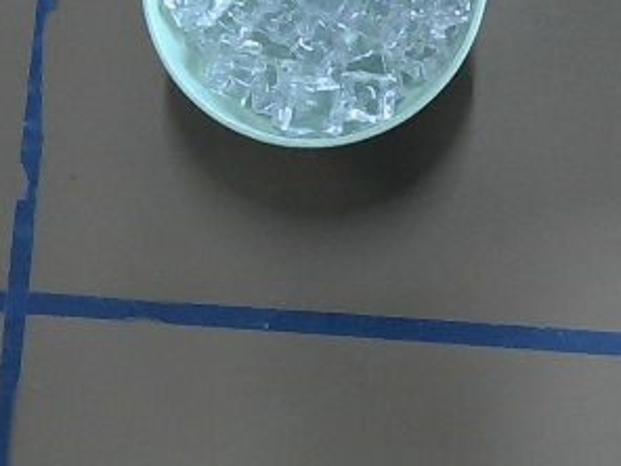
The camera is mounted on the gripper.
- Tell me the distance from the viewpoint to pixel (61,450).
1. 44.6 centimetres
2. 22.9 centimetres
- 1. 44.6 centimetres
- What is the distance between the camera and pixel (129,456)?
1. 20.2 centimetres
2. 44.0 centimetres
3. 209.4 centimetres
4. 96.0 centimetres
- 2. 44.0 centimetres
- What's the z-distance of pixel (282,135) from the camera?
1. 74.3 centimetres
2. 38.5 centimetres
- 2. 38.5 centimetres
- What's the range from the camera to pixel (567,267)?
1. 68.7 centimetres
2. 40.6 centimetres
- 2. 40.6 centimetres
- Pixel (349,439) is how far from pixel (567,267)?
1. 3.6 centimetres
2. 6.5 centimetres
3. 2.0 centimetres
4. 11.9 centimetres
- 4. 11.9 centimetres
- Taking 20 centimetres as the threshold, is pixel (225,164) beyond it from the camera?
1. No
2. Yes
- 2. Yes
